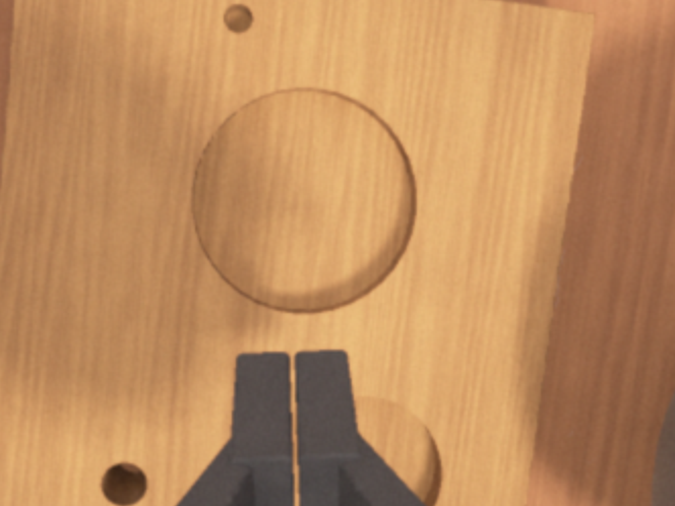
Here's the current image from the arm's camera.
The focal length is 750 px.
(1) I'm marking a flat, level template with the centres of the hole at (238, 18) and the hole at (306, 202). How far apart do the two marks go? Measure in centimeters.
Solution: 4.3
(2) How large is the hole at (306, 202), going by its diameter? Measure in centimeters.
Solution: 5.1
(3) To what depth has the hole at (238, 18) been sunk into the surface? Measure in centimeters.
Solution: 0.7
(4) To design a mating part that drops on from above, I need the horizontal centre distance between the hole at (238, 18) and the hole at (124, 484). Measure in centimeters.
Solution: 10.7
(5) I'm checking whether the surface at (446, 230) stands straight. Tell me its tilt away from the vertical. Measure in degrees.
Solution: 90
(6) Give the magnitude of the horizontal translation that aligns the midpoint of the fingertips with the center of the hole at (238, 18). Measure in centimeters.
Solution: 7.7
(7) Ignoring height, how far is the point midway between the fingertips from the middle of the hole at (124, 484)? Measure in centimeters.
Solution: 4.6
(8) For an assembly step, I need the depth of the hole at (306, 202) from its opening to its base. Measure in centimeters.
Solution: 0.6
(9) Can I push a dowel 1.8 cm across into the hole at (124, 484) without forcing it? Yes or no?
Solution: no
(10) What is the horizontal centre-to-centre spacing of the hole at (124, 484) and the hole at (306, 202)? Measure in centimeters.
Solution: 7.6
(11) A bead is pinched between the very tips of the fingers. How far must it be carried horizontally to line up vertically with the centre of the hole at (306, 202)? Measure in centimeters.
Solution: 3.7
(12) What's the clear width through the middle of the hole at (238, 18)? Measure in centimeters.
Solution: 0.6
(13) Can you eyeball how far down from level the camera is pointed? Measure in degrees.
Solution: 81
